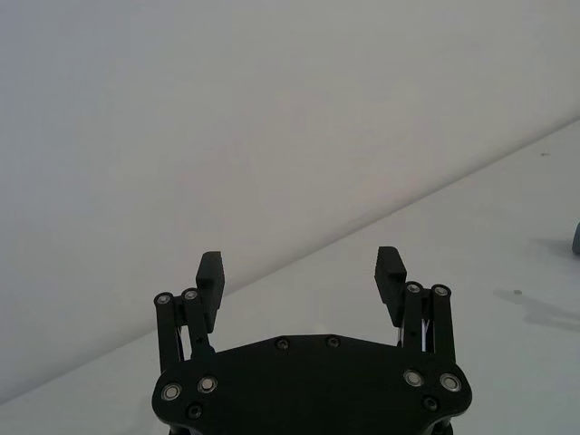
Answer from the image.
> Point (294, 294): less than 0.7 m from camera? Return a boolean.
True
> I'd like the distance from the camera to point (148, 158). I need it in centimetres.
34.1 cm.
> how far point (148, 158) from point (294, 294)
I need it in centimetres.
19.9 cm.
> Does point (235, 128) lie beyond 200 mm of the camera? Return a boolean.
True
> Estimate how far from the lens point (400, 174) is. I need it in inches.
19.4 in.
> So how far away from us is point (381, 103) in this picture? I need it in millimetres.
430 mm.
